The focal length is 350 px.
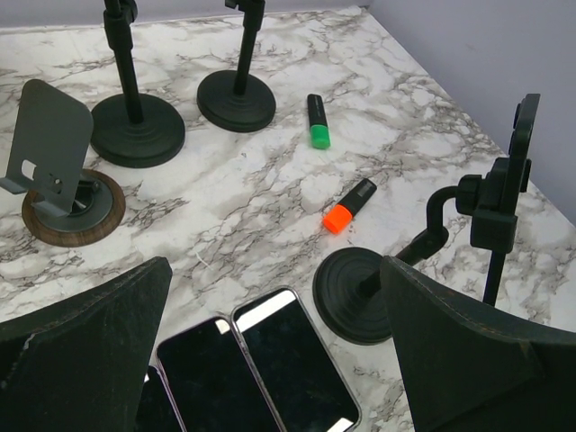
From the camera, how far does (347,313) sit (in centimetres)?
37.7

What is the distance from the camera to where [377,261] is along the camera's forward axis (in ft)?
1.38

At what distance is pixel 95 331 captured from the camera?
3.64 inches

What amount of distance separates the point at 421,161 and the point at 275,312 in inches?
13.90

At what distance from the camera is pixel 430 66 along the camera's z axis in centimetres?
72.2

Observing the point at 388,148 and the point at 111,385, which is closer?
the point at 111,385

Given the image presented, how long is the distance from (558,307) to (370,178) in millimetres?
314

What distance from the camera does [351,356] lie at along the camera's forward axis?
14.46 inches

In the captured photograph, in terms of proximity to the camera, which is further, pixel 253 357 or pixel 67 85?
pixel 67 85

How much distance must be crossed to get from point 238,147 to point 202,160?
0.06 metres

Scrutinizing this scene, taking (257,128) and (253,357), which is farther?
(257,128)

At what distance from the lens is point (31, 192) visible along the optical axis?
35.4cm

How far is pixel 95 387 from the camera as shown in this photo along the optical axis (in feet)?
0.30

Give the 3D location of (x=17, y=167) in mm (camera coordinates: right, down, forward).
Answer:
(-238, -46, 304)

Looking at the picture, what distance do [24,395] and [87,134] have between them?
26.0 centimetres

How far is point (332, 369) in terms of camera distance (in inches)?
13.60

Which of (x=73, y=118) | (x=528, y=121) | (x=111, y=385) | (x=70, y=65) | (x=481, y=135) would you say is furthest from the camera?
(x=481, y=135)

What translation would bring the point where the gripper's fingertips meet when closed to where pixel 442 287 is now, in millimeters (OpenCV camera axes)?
(52, 1, -44)

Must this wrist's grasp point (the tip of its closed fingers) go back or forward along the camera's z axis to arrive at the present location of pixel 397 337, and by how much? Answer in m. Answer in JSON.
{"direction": "back", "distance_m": 0.022}

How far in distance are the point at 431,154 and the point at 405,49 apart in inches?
11.51

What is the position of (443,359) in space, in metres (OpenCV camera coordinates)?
(0.039, 0.035, 0.089)

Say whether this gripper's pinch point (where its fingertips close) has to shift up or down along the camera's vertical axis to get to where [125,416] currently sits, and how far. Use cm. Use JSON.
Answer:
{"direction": "down", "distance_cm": 4.2}

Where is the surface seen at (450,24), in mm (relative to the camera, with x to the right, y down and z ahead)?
(305, -374, 667)

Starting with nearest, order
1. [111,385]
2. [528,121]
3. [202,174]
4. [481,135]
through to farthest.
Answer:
[111,385]
[528,121]
[202,174]
[481,135]

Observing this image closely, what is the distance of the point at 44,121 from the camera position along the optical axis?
28.4 centimetres

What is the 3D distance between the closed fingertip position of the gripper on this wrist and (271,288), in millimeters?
240

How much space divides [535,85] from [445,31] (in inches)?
7.81
